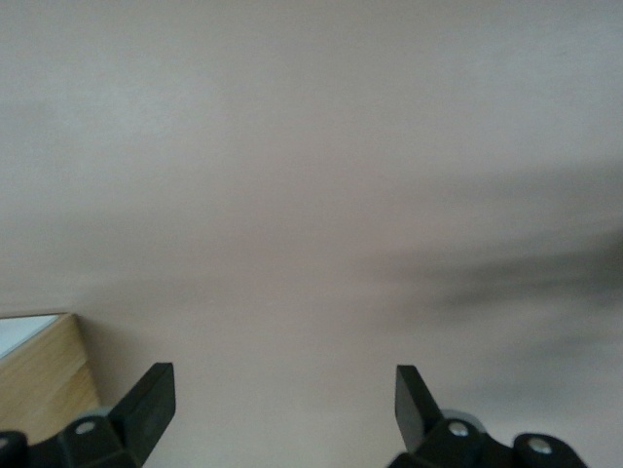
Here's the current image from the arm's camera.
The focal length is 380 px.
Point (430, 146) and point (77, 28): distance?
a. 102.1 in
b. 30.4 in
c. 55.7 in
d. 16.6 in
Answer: d.
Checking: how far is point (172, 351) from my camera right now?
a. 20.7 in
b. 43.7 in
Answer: a.
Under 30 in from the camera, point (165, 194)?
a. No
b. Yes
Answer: b.
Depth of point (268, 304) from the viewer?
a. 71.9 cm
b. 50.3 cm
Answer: b.
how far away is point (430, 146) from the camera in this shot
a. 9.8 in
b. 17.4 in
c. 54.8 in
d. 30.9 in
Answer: b.
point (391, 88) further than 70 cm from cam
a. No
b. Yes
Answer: a.
